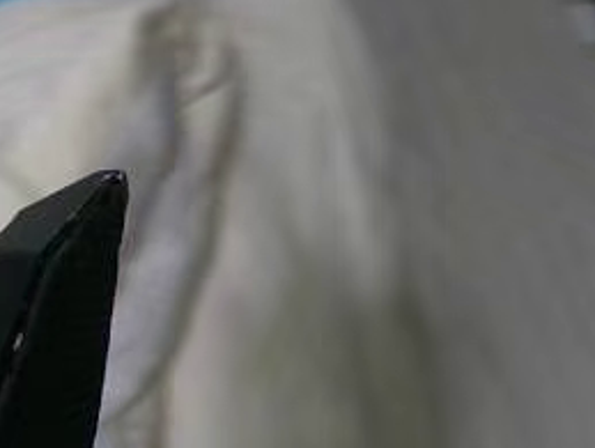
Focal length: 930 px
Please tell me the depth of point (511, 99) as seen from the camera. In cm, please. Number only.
95.6

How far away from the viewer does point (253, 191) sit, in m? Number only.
0.339

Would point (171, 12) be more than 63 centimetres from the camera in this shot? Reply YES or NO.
NO

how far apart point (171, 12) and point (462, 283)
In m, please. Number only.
0.655

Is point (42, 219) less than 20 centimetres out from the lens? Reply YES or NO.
YES

